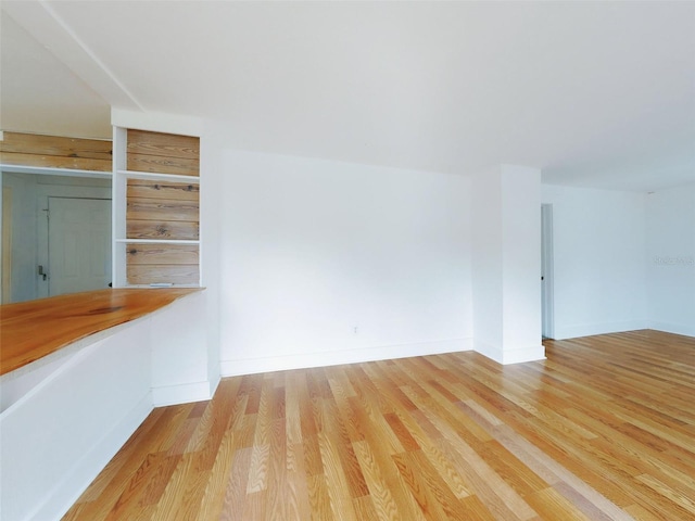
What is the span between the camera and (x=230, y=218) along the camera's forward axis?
2.62 meters

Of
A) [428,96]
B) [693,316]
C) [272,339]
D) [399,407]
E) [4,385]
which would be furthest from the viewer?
[693,316]

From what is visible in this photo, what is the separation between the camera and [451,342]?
129 inches

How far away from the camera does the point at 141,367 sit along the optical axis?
1.94 meters

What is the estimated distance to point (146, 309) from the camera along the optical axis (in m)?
1.06

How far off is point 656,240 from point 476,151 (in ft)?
13.8

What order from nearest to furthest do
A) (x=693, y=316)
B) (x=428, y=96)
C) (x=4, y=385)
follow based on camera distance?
(x=4, y=385) < (x=428, y=96) < (x=693, y=316)

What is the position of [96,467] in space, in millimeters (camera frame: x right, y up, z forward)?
(-1415, -1164, 1404)

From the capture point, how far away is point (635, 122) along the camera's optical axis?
6.56 feet

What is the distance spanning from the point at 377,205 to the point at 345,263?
0.81 meters

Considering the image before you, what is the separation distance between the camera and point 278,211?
2738 millimetres

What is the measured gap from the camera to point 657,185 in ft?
12.5

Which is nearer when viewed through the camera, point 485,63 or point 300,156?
point 485,63

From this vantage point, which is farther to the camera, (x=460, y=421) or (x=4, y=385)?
(x=460, y=421)

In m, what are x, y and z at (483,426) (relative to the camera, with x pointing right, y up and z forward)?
(0.99, -1.20, 1.81)

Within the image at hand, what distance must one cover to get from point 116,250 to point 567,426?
11.8 ft

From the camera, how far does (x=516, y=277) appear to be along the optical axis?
9.70 feet

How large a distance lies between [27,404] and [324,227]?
234 cm

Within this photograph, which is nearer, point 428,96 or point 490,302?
point 428,96

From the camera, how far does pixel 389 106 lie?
1831 mm

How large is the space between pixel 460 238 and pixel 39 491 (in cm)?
389

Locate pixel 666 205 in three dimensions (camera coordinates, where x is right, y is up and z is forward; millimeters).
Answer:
(5184, 892, 4059)

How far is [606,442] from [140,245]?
3.65m
